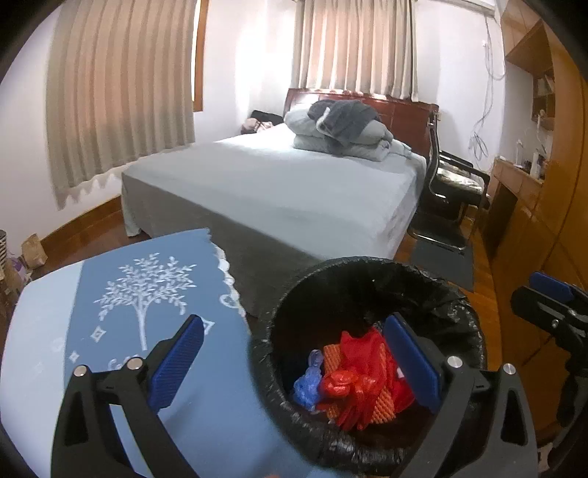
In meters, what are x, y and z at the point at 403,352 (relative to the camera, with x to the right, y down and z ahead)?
(0.051, 0.047, 0.088)

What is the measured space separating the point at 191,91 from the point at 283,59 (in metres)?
1.277

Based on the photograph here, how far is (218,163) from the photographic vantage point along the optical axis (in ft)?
3.647

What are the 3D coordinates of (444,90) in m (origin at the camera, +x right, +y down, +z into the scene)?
(1.471, -1.569, 1.399)

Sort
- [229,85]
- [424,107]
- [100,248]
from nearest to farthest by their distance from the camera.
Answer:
1. [100,248]
2. [424,107]
3. [229,85]

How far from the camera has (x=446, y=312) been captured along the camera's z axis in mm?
294

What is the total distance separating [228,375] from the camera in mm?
228

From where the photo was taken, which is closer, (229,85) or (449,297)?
(449,297)

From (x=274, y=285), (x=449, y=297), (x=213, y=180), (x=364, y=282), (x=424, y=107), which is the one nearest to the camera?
(x=449, y=297)

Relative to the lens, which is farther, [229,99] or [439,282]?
[229,99]

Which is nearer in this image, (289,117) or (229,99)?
(289,117)

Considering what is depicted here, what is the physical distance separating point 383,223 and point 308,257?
28.4 cm

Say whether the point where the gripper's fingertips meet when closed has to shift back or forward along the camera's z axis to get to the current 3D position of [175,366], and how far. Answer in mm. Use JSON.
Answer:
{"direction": "back", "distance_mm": 53}

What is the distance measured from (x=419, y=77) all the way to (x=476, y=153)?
93.6 cm

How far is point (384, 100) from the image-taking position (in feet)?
5.810

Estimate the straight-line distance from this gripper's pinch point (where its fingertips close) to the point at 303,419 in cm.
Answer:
13.4

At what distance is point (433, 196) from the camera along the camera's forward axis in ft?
4.216

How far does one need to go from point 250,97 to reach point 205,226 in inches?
101.29

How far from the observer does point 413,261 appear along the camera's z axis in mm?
1213

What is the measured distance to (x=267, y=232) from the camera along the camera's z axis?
0.613 meters

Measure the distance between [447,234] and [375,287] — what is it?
1.532m

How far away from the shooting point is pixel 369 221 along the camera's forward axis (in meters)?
0.622

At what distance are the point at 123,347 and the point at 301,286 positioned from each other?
286 millimetres

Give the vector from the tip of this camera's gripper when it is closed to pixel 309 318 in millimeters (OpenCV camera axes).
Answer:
(24, 70, 208)

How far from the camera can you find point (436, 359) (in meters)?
0.069

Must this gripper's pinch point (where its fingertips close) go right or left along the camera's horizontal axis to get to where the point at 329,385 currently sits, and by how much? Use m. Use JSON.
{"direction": "right", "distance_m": 0.050}

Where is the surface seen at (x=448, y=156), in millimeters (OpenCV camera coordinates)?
(1219, -748, 1348)
